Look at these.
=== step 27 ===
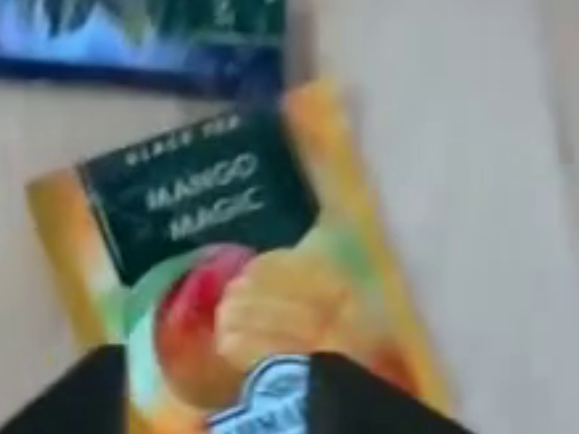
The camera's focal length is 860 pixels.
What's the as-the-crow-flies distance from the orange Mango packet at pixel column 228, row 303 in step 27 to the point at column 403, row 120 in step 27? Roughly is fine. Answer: 5 cm
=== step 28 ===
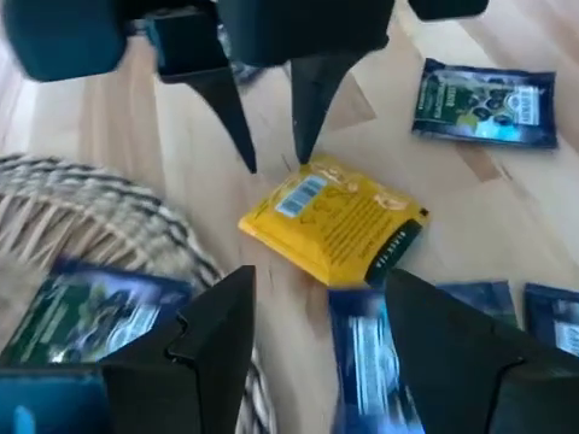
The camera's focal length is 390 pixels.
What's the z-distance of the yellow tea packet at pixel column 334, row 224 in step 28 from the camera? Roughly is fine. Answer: 18 cm
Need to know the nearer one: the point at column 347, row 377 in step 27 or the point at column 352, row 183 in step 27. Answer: the point at column 347, row 377 in step 27
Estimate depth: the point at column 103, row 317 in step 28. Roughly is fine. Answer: 17 cm
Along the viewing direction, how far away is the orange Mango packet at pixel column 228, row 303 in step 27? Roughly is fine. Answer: 16 cm
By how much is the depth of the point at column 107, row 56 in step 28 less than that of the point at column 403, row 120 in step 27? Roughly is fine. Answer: 4 cm
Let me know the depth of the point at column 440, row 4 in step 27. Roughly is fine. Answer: 18 cm
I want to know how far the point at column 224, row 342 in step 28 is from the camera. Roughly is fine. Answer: 7 cm
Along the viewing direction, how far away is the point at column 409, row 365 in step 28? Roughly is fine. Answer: 9 cm
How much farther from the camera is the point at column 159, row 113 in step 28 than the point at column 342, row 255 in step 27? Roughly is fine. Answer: 8 cm
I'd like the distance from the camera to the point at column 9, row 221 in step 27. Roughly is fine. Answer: 15 cm
